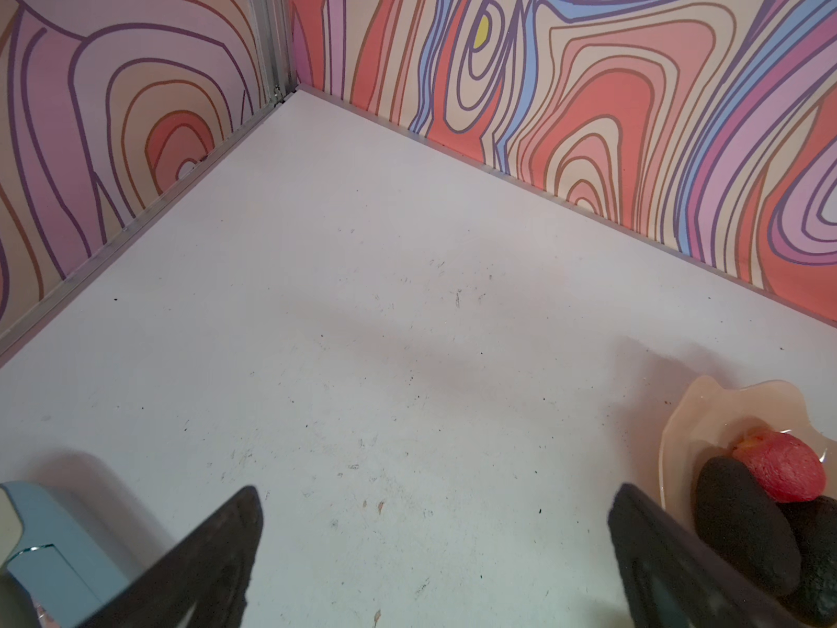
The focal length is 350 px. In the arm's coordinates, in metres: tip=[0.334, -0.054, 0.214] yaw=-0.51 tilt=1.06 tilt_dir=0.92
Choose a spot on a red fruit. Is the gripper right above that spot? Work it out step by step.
Red fruit: at (780, 459)
Where the gripper would land: (365, 538)
Offset right in the image ≈ 0.332 m
Offset up in the image ≈ 0.049 m
Image right, in the arm's axes = (cos(yaw), sin(yaw)) = (cos(-0.51), sin(-0.51)) = (0.873, -0.488)
Image up, in the arm's axes = (-sin(yaw), cos(yaw)) = (0.488, 0.873)
Move = offset right × image right + offset up × image up = 0.332 × (0.873, -0.488) + 0.049 × (0.488, 0.873) = (0.314, -0.119) m
Target = tip + move = (0.334, -0.054) + (0.314, -0.119) = (0.648, -0.173) m
Length of the move = √(0.314² + (-0.119)²) = 0.336 m
Lined up (within 0.02 m)? 0.336 ≥ 0.02, so no
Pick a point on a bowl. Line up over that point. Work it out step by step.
Bowl: at (714, 417)
Where the gripper would land: (365, 538)
Offset right in the image ≈ 0.312 m
Offset up in the image ≈ 0.088 m
Image right, in the arm's axes = (cos(yaw), sin(yaw)) = (cos(-0.51), sin(-0.51)) = (0.873, -0.488)
Image up, in the arm's axes = (-sin(yaw), cos(yaw)) = (0.488, 0.873)
Move = offset right × image right + offset up × image up = 0.312 × (0.873, -0.488) + 0.088 × (0.488, 0.873) = (0.315, -0.075) m
Target = tip + move = (0.334, -0.054) + (0.315, -0.075) = (0.649, -0.129) m
Length of the move = √(0.315² + (-0.075)²) = 0.324 m
Lined up before the move (within 0.02 m)? 0.324 ≥ 0.02, so no
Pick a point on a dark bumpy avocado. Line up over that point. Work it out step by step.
Dark bumpy avocado: at (742, 526)
Where the gripper would land: (365, 538)
Offset right in the image ≈ 0.284 m
Offset up in the image ≈ 0.004 m
Image right, in the arm's axes = (cos(yaw), sin(yaw)) = (cos(-0.51), sin(-0.51)) = (0.873, -0.488)
Image up, in the arm's axes = (-sin(yaw), cos(yaw)) = (0.488, 0.873)
Move = offset right × image right + offset up × image up = 0.284 × (0.873, -0.488) + 0.004 × (0.488, 0.873) = (0.250, -0.135) m
Target = tip + move = (0.334, -0.054) + (0.250, -0.135) = (0.584, -0.189) m
Length of the move = √(0.250² + (-0.135)²) = 0.284 m
Lined up before the move (within 0.02 m)? 0.284 ≥ 0.02, so no
